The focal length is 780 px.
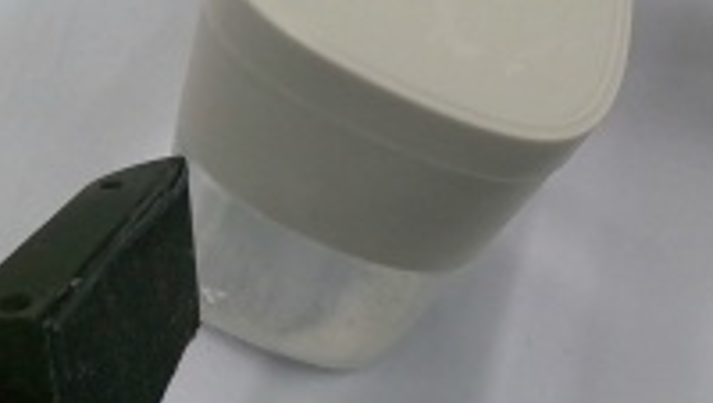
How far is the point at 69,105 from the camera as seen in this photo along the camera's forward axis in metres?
0.231

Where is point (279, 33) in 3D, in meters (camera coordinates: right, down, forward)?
(-0.012, -0.026, 0.121)

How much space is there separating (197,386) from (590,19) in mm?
130

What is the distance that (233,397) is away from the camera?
20.1 centimetres

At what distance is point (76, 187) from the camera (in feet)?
0.717

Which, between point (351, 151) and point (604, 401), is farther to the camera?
point (604, 401)

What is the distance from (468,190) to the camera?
0.434 feet

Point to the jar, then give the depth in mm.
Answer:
(418, 33), 129 mm

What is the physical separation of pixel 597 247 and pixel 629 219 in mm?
21

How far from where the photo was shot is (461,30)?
0.436 ft

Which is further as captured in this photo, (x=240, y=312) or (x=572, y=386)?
(x=572, y=386)

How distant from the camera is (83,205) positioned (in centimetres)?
9.0

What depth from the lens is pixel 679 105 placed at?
312mm

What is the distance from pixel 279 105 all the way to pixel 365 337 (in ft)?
0.290

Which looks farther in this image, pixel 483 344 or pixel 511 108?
pixel 483 344

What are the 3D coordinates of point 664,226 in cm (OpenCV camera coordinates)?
(11.3, 0.9, 27.6)

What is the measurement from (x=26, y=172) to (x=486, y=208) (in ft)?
0.453

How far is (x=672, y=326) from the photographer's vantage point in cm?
25.4
